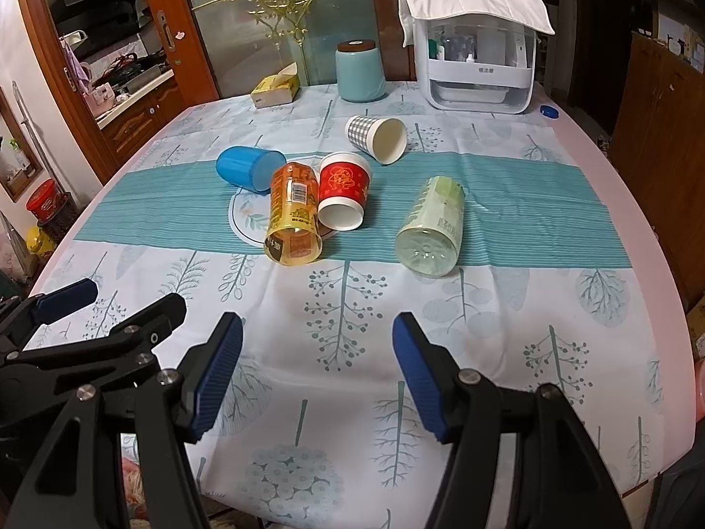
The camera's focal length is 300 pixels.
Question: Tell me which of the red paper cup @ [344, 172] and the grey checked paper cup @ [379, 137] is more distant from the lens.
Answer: The grey checked paper cup

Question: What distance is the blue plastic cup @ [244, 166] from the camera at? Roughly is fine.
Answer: 41cm

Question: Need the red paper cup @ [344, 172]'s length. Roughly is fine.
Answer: 10cm

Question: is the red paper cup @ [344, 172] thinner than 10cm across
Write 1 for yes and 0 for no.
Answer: 1

